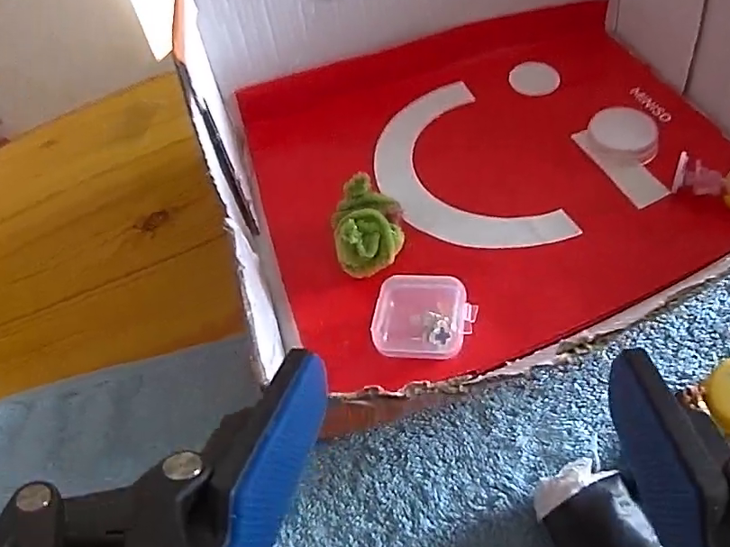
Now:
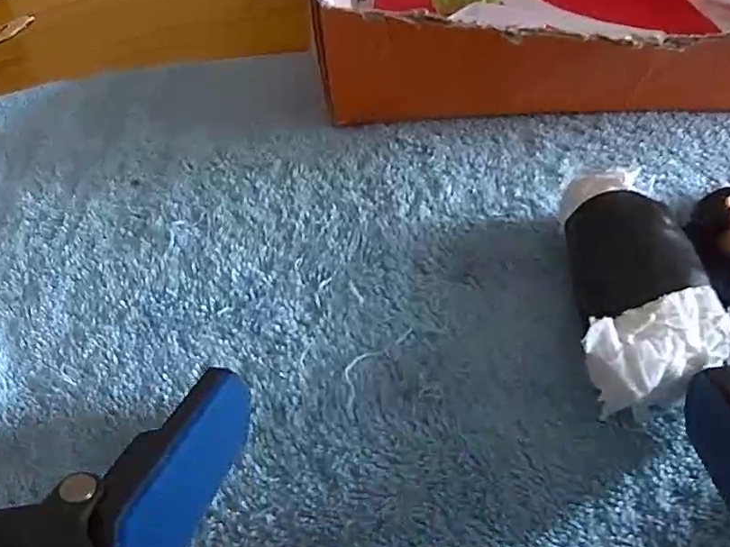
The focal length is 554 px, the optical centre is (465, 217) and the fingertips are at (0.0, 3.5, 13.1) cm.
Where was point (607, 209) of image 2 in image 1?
[575, 511]
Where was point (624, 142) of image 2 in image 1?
[560, 388]
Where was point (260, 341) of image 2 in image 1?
out of view
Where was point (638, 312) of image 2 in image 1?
out of view
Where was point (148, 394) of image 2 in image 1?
out of view
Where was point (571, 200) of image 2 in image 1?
[544, 502]
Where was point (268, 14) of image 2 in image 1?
[162, 259]
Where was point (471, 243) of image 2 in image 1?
[473, 543]
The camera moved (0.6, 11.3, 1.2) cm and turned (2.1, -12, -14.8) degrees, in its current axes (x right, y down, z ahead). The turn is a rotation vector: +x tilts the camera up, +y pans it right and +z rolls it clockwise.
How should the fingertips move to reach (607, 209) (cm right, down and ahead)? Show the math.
Match in image 1: (575, 511)
Lens distortion: too large to triangulate
Depth ≈ 13.5 cm
Right of the camera = (x - centre x) × depth / focal length = (607 - 465) × 13.5 / 554 = 3.5 cm
Down from the camera = (y - centre y) × depth / focal length = (209 - 217) × 13.5 / 554 = -0.2 cm
From the fingertips = (right, down, depth) - fingertips = (3.5, -0.2, 13.5) - (0.0, 3.5, 13.1) = (3.5, -3.7, 0.4) cm
Between the fingers? no
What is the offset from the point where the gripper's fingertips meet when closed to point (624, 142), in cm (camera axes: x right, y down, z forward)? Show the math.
Match in image 1: (560, 388)
Lens distortion: small
Corrected for the turn = (560, 388) rotated by (-2.1, 12, 14.8) degrees = (632, 455)
Shift in y = 455 - 142 = 313 px
Pixels from centre = 455 - 217 = 238 px
Depth = (focal length × move down - pixels from centre × move ahead) / shift = (554 × 11.3 - 238 × 1.2) / 313 = (6260.2 - 285.6) / 313 = 5974.6 / 313 = 19.1 cm
Right of the camera ≈ 5.7 cm
Down from the camera ≈ -2.7 cm
From the fingertips = (right, down, depth) - fingertips = (5.7, -2.7, 19.1) - (0.0, 3.5, 13.1) = (5.7, -6.2, 6.0) cm
Between the fingers? no
